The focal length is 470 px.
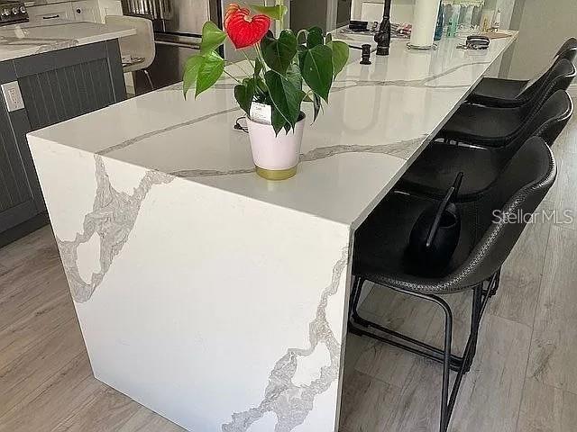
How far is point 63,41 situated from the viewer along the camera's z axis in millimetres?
2369

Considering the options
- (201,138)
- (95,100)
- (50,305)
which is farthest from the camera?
(95,100)

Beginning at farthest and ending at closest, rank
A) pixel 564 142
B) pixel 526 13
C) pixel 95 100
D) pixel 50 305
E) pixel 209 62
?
pixel 526 13, pixel 564 142, pixel 95 100, pixel 50 305, pixel 209 62

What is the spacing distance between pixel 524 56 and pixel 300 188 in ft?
14.4

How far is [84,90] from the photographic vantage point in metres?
2.55

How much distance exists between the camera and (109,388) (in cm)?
168

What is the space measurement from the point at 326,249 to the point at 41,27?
2.65 m

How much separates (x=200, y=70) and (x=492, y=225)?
0.73 m

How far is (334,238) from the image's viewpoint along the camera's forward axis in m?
0.90

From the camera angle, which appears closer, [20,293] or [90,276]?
[90,276]

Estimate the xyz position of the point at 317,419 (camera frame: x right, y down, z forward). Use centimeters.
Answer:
(7, 51, 117)

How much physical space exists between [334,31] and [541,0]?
2637 millimetres

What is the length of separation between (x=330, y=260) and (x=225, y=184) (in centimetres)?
28

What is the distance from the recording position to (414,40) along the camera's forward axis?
240 cm

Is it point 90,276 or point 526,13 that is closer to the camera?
point 90,276

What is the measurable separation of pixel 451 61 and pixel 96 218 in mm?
1728

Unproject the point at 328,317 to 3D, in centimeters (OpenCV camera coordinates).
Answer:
(9, 22, 101)

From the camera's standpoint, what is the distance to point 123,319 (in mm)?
1419

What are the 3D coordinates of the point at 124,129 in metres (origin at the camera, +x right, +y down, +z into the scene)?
(-0.45, -0.24, 1.31)

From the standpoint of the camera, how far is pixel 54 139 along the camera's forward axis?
123 centimetres

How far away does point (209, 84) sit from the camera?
86cm

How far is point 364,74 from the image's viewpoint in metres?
1.94

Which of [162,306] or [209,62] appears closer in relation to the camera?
[209,62]
